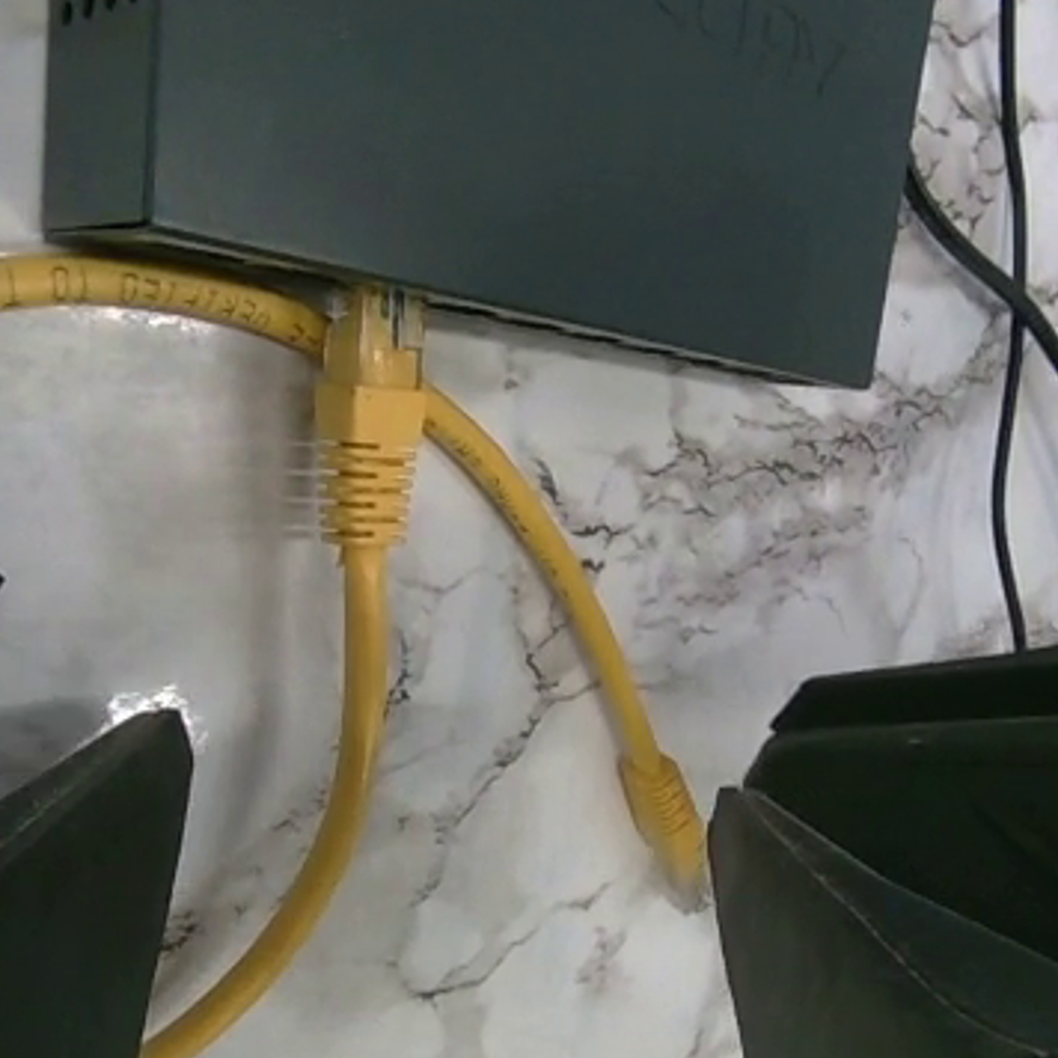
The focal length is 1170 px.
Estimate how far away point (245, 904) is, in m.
0.180
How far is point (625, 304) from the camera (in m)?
0.172
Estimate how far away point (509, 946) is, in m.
0.228
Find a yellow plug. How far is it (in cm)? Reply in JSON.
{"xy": [372, 402], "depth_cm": 15.3}
